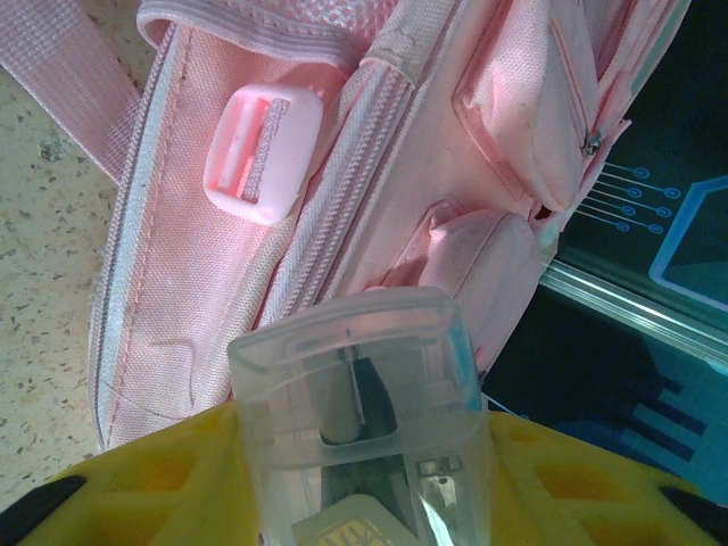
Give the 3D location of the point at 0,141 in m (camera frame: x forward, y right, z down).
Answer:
(0.125, -0.104, -0.037)

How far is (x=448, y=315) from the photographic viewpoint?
0.268ft

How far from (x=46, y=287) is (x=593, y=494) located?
170 millimetres

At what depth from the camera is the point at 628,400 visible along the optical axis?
68.4cm

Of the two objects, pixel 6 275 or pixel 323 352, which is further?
pixel 6 275

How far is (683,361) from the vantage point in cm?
68.9

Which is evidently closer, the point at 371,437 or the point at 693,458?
the point at 371,437

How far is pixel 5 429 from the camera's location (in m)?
0.162

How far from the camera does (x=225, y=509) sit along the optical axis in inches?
2.72

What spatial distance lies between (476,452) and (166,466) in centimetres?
5.3

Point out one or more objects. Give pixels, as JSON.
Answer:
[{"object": "strap buckle", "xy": [261, 154]}, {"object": "clear box", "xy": [352, 375]}]

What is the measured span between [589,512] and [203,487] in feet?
0.172

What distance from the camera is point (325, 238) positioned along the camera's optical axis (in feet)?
0.376

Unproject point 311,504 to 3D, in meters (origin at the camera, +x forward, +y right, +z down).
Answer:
(0.078, -0.009, 0.041)

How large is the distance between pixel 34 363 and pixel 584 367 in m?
0.754

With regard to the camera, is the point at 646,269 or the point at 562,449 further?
the point at 646,269

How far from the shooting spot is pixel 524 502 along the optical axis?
0.210 ft

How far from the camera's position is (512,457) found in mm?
71
